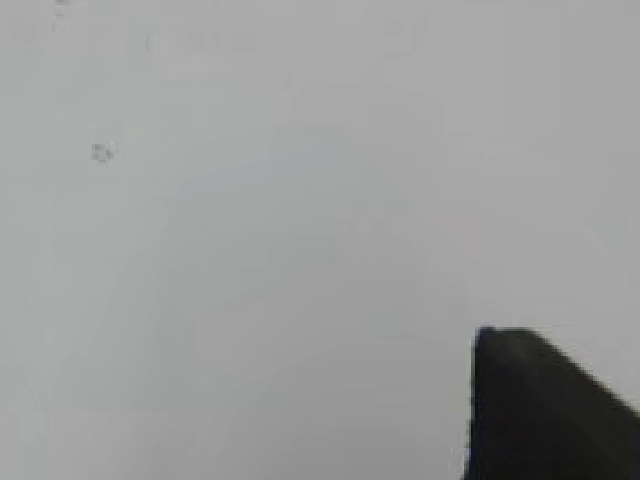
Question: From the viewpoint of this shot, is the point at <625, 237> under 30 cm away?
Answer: nope

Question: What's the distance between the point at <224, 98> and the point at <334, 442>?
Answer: 14.3 cm

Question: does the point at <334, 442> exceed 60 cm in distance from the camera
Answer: nope

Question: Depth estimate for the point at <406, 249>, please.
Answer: 39.3 cm

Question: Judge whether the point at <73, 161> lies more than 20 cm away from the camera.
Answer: yep

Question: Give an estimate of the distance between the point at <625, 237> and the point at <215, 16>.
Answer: 17.7 cm

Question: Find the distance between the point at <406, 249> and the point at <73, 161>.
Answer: 12.4 cm

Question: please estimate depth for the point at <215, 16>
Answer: 44.2 cm

